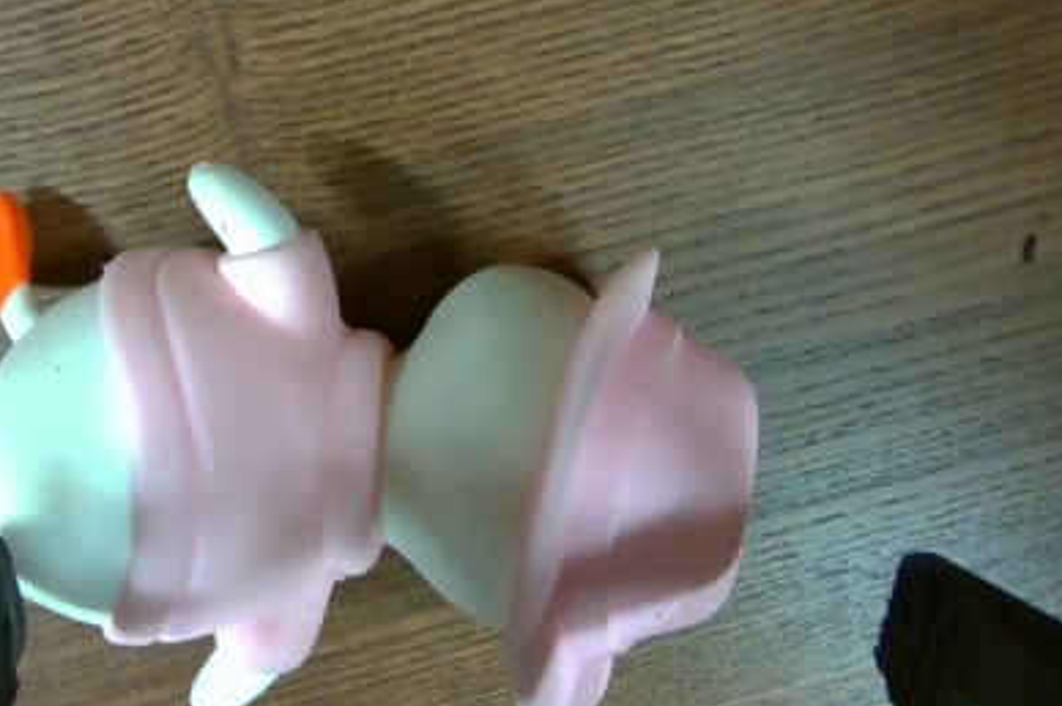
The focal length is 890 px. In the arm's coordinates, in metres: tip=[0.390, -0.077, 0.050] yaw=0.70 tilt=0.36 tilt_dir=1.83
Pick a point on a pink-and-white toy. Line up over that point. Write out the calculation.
Pink-and-white toy: at (212, 441)
Where the gripper would land: (447, 526)
Error right in the picture: about -0.029 m
Error up in the picture: about 0.011 m
Picture right, in the arm's axes = (cos(yaw), sin(yaw)) = (cos(0.70), sin(0.70)) = (0.765, 0.644)
Picture up, in the arm's axes = (-sin(yaw), cos(yaw)) = (-0.644, 0.765)
Move = error right * picture right + error up * picture up = -0.029 * (0.765, 0.644) + 0.011 * (-0.644, 0.765) = (-0.029, -0.010) m
New position = tip + move = (0.390, -0.077) + (-0.029, -0.010) = (0.361, -0.087) m
Distance to move = sqrt((-0.029)^2 + (-0.010)^2) = 0.031 m
Already lined up (within 0.02 m)? 0.031 >= 0.02, so no
